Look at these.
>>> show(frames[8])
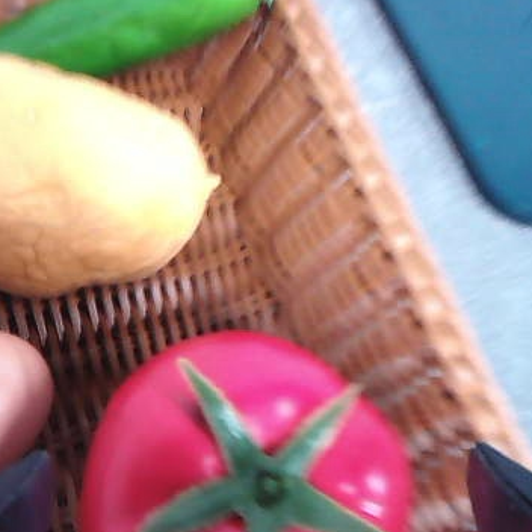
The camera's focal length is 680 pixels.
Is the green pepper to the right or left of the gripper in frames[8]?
left
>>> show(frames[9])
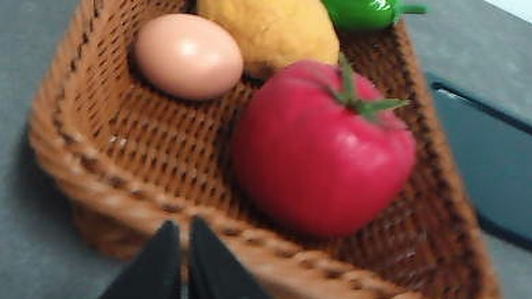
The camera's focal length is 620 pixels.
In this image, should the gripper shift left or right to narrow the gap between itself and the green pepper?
right
